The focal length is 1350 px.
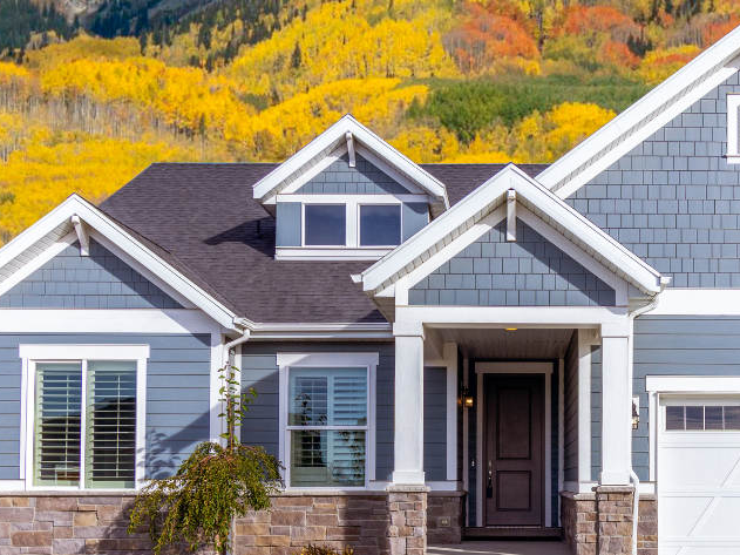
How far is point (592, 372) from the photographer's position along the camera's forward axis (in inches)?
522

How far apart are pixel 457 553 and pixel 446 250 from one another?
11.8 ft

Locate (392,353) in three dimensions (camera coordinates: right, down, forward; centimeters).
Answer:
(25, 84, 1493)

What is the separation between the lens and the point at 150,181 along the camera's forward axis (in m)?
20.5

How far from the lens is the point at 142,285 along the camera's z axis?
1433 centimetres

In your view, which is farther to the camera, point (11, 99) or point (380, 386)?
point (11, 99)

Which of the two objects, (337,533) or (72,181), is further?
(72,181)

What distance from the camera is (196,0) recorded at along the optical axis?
7724cm

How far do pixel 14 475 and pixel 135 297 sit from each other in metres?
2.19

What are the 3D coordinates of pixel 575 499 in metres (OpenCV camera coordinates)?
(1.98, 2.15, 12.90)

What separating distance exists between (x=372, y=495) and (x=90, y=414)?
10.1ft

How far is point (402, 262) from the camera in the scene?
12.1 m

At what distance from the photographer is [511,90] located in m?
63.3

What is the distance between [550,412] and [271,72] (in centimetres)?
5236

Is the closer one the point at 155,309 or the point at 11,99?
the point at 155,309

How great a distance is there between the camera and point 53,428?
14.4 m

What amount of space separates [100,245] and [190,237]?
3.86m

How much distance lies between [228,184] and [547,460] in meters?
6.68

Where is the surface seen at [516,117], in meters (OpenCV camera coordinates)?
(6.72, -7.34, 61.60)

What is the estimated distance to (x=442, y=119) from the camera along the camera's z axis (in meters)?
59.7

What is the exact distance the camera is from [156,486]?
556 inches
